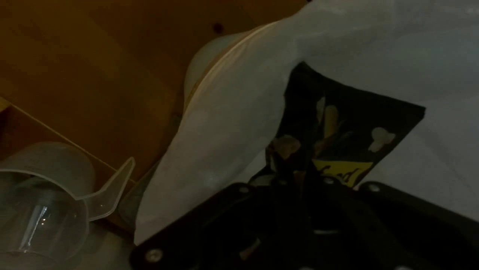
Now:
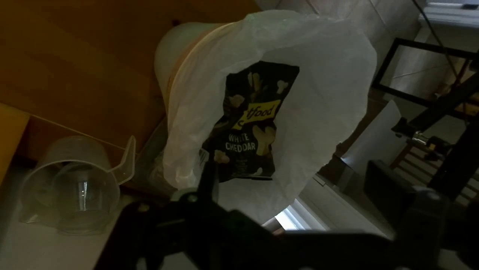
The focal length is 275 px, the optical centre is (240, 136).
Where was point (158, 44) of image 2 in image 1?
[191, 50]
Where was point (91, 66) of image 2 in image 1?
[102, 59]
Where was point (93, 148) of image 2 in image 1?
[76, 163]
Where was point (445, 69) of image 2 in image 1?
out of view
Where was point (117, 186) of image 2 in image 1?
[87, 223]
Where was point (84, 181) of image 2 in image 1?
[44, 205]
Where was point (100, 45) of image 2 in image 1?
[119, 36]
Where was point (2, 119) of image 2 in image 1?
out of view
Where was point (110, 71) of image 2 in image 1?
[125, 70]
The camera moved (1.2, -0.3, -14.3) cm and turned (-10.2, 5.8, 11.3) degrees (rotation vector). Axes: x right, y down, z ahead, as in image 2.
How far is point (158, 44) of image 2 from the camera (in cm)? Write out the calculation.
Match in image 1: (191, 50)
Lens distortion: small
Without the rotation = (191, 50) rotated by (10.2, -5.8, -11.3) degrees = (134, 5)
Parallax in y = 5 - 44 = -39 px
Pixels from centre = 5 - 136 = -131 px
Depth = (focal length × move down - pixels from centre × move ahead) / parallax = (275 × (-0.3) - (-131) × (-14.3)) / (-39) = (-82.5 - 1873.3) / (-39) = -1955.8 / (-39) = 50.1 cm
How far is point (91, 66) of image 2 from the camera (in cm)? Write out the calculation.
Match in image 1: (102, 59)
Lens distortion: small
Without the rotation = (102, 59) rotated by (10.2, -5.8, -11.3) degrees = (35, 32)
Parallax in x = 35 - 91 = -56 px
Pixels from centre = 35 - 240 = -205 px
Depth = (focal length × move right - pixels from centre × move ahead) / parallax = (275 × 1.2 - (-205) × (-14.3)) / (-56) = (330 - 2931.5) / (-56) = -2601.5 / (-56) = 46.5 cm
